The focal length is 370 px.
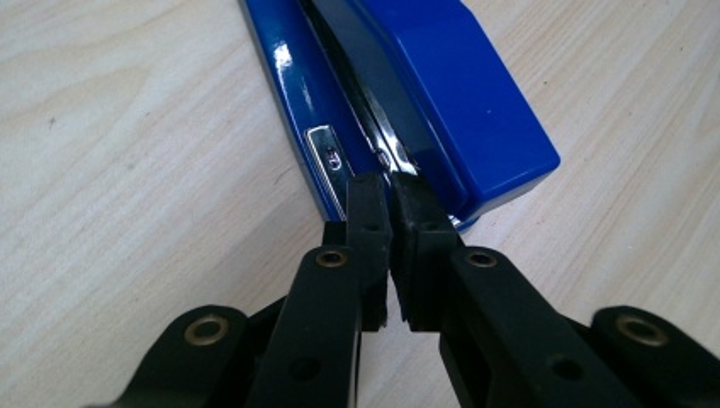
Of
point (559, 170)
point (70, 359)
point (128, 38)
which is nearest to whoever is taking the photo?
point (70, 359)

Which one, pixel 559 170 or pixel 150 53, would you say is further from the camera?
pixel 559 170

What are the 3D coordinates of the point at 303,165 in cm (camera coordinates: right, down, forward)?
(-1.9, -1.3, 12.4)

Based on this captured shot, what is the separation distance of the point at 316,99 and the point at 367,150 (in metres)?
0.023

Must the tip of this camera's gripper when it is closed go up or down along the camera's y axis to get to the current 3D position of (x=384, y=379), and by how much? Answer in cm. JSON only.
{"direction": "down", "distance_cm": 5.0}

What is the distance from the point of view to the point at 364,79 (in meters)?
0.110

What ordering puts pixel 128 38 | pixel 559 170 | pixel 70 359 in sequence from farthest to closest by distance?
1. pixel 559 170
2. pixel 128 38
3. pixel 70 359

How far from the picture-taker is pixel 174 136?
0.122 metres

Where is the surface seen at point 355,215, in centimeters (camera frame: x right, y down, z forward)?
(-0.1, 0.3, 8.4)

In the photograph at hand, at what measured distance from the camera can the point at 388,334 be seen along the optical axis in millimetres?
121

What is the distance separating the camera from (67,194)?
112mm

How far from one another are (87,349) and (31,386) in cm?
1.5

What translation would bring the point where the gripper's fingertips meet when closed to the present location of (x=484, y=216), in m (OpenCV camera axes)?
(0.036, -0.002, 0.024)

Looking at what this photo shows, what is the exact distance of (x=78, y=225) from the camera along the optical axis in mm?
111

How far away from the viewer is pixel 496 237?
0.136 m

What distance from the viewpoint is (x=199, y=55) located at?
130mm

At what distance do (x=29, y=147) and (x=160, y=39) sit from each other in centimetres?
5.4

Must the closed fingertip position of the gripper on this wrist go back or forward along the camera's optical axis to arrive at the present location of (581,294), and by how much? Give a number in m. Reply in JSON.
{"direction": "forward", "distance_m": 0.026}

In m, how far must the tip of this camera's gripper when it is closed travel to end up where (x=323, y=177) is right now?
0.026

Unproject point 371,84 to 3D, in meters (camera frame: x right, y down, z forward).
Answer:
(0.004, -0.034, 0.106)

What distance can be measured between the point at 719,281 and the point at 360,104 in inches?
6.60

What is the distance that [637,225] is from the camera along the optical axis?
151 millimetres

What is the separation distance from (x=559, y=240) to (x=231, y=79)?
137 mm

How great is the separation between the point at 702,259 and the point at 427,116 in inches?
5.70

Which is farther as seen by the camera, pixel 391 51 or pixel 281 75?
pixel 281 75

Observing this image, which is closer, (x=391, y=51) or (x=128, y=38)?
(x=391, y=51)

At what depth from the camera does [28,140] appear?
0.113 metres
